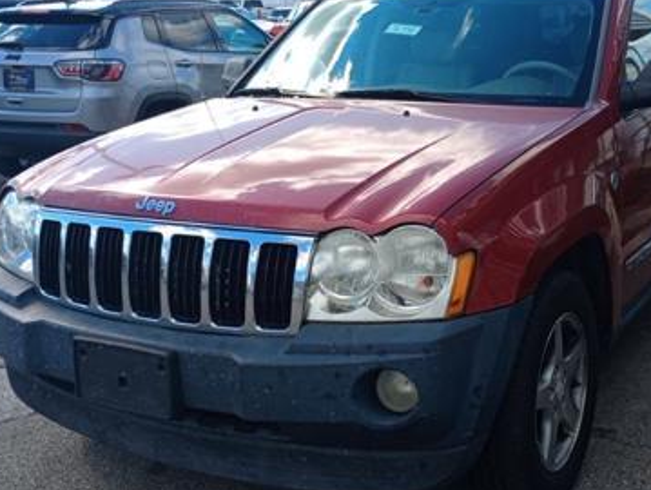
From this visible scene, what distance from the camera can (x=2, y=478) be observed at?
3928mm

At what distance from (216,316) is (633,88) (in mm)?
1956

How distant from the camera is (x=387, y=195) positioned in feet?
9.80

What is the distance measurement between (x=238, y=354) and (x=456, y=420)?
639 millimetres

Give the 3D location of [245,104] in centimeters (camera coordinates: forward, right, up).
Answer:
(442, -34, 61)

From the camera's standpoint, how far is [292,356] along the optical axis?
285 centimetres

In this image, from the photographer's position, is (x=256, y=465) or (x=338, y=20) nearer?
(x=256, y=465)

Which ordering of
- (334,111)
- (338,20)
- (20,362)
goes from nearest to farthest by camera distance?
1. (20,362)
2. (334,111)
3. (338,20)

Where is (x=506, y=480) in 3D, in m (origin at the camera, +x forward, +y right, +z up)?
(3.18, 0.57, -0.74)

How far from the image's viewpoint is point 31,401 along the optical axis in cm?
357

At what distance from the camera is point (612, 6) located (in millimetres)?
4144

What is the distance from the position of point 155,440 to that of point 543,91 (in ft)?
6.52

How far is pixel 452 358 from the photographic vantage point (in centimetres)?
279

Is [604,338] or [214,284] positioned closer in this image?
[214,284]

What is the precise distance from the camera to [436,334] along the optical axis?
2.78 m

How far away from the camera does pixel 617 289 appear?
3.78 m

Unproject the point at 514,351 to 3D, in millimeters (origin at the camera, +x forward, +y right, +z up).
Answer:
(2961, 555, -313)

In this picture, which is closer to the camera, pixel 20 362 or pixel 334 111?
pixel 20 362

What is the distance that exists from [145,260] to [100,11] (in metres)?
6.50

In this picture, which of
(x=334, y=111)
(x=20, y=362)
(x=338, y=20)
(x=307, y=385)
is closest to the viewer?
(x=307, y=385)

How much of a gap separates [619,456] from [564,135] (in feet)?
4.32

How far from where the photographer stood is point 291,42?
502 cm

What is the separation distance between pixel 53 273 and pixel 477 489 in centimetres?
155
